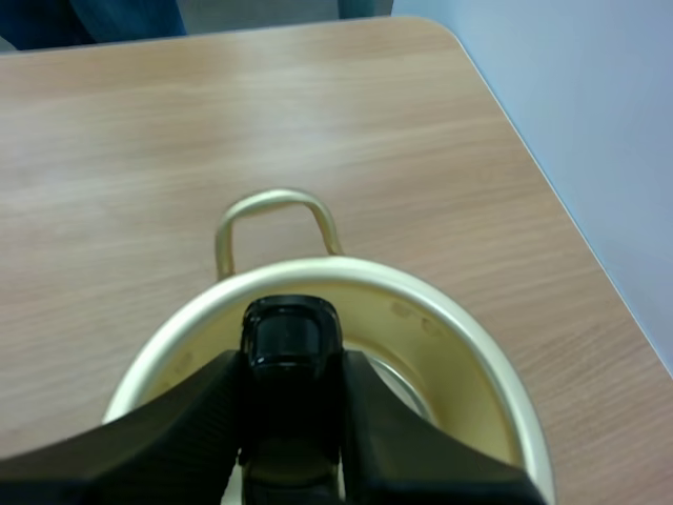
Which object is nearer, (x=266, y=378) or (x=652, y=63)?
(x=266, y=378)

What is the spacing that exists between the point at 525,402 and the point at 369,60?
30.8cm

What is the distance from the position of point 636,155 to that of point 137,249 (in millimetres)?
305

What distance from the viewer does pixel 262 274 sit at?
178 mm

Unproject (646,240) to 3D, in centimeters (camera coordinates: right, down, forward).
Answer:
(18.3, -1.0, 24.1)

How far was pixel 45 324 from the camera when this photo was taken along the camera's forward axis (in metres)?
0.228

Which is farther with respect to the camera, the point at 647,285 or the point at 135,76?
the point at 135,76

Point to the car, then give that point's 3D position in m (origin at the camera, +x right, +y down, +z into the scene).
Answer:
(291,331), at (-0.012, 0.020, 0.106)

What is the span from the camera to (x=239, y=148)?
0.300 m

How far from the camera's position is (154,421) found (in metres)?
0.072

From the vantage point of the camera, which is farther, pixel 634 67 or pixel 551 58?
pixel 551 58

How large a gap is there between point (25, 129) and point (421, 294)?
0.305 m

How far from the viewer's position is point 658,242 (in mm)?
234

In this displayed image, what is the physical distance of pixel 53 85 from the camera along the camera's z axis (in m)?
0.314

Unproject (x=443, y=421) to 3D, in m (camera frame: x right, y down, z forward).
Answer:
(0.052, 0.083, 0.203)

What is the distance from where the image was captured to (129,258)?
0.251 metres

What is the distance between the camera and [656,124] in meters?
0.220

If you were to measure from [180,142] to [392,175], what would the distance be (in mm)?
158
